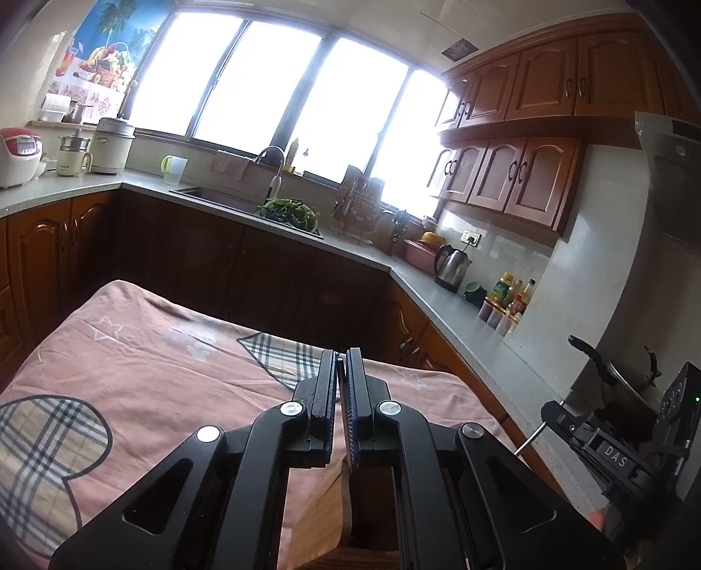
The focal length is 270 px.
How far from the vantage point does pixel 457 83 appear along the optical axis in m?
1.323

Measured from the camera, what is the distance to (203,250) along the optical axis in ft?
3.701

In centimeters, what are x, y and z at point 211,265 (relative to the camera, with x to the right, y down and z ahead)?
(-58.5, -10.6, 116.0)

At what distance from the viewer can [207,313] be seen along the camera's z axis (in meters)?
1.246

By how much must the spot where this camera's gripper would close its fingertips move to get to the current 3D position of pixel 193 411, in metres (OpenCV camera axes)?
(-0.171, 0.111, 0.134)

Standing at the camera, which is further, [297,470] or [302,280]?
[302,280]

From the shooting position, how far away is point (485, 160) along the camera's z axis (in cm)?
115.5

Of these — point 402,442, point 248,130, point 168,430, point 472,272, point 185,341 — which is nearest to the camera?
point 402,442

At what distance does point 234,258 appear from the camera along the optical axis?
1167 mm

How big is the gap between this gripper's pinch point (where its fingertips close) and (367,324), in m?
1.225

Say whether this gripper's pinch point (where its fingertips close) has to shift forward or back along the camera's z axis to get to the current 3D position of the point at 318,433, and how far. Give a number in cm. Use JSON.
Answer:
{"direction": "back", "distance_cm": 5.6}

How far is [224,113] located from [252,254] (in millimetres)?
1215

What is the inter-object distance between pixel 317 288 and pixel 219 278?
18.69 inches

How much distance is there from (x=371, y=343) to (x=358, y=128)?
1484 millimetres

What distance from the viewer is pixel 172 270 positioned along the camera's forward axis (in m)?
1.132

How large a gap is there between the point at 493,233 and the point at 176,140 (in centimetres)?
216.3

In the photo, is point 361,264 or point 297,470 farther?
point 361,264

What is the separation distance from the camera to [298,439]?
2.83 inches

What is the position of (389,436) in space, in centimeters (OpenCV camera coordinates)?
(1.6, 4.6, 7.3)

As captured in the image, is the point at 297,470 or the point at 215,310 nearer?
the point at 297,470

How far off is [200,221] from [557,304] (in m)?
1.453

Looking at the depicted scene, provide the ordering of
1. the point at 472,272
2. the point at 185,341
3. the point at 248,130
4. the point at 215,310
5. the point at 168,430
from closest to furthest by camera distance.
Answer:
the point at 168,430 → the point at 185,341 → the point at 215,310 → the point at 472,272 → the point at 248,130

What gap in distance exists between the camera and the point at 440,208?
1982mm

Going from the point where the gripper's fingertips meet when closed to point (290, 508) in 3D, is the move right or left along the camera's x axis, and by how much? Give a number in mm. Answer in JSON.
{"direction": "left", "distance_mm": 47}

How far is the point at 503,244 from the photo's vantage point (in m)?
1.282

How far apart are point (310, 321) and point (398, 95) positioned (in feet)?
5.725

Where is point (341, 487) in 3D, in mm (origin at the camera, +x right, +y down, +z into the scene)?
(2, 120, 131)
